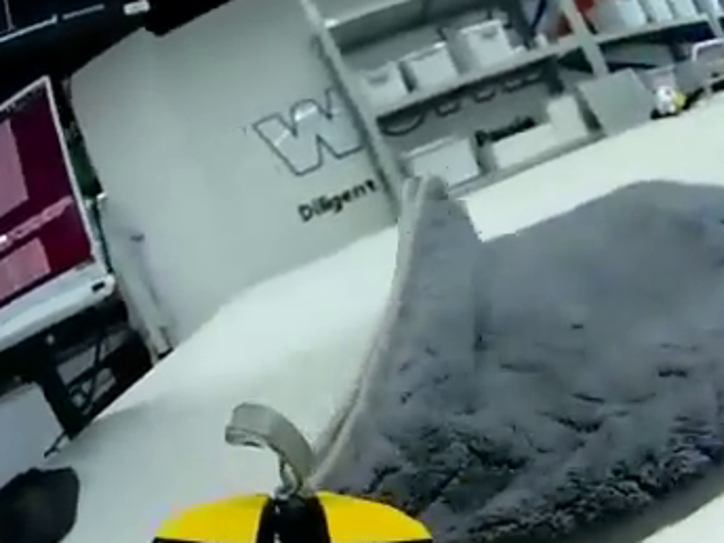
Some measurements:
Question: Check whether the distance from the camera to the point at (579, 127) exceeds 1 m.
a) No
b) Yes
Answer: b)

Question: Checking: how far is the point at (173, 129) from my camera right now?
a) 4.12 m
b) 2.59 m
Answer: b)

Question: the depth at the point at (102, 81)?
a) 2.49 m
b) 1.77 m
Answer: a)

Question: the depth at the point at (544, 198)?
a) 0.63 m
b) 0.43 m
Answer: a)

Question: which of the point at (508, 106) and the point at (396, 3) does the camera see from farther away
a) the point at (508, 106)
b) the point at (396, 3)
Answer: a)

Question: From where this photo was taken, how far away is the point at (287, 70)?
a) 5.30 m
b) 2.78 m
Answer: b)

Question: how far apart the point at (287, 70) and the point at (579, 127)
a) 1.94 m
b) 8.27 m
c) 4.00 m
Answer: a)

